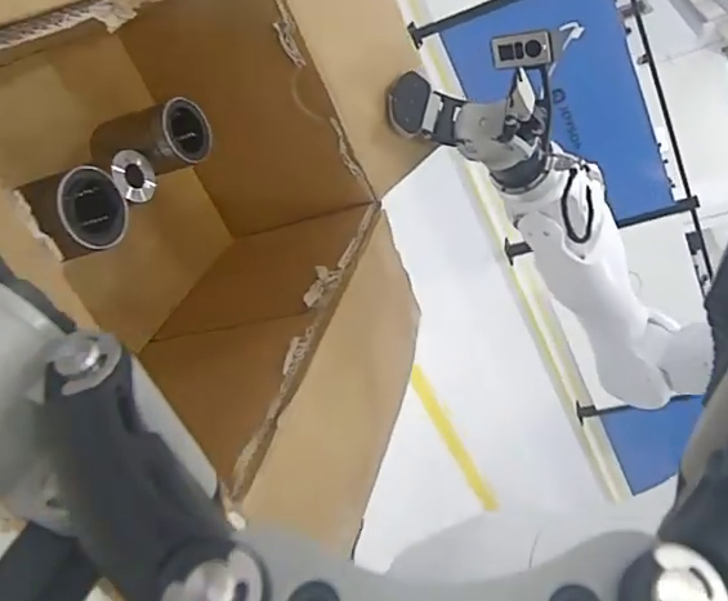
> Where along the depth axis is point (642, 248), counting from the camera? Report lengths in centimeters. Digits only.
363.0
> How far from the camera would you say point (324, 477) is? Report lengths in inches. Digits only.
15.4
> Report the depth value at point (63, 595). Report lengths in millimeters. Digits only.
93
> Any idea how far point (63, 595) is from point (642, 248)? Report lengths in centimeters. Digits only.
395.6
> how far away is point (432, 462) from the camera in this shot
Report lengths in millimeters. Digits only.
2545
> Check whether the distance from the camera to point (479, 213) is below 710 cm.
Yes
